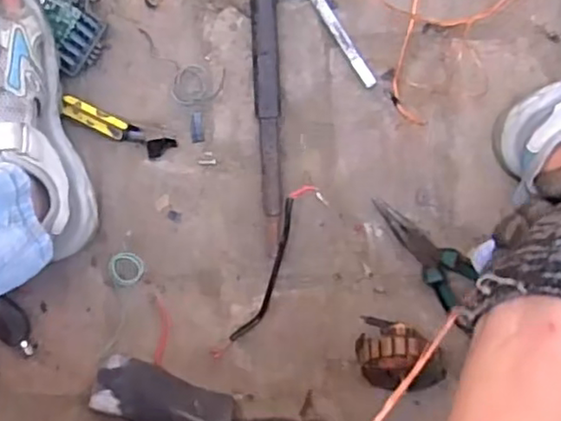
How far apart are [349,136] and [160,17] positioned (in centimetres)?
21.5

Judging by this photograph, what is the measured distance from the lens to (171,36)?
1.942 feet

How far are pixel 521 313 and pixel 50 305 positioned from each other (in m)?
0.444

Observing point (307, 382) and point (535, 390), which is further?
point (307, 382)

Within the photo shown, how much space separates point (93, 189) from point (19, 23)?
168 mm

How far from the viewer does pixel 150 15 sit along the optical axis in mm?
586

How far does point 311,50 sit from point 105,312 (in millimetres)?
324

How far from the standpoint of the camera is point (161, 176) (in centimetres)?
61.7

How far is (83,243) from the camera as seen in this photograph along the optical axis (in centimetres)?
59.1

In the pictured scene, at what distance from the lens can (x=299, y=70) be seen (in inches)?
24.28

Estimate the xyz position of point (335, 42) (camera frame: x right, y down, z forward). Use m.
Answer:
(0.052, -0.161, 0.613)

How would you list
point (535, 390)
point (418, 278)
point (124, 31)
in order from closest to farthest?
point (535, 390)
point (124, 31)
point (418, 278)

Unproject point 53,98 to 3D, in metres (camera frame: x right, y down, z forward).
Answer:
(-0.202, -0.099, 0.556)

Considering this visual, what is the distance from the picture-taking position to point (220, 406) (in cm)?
65.2

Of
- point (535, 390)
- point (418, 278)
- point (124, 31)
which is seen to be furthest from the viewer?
point (418, 278)

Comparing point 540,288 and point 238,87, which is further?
point 238,87

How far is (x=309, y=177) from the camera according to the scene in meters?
0.638

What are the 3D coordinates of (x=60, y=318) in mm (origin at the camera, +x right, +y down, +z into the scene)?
(-217, 105, 631)

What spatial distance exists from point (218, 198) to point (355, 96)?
0.544 ft

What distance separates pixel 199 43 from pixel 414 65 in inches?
8.25

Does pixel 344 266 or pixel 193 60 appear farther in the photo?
pixel 344 266

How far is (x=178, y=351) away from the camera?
64.3cm

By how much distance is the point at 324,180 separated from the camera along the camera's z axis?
0.641 meters
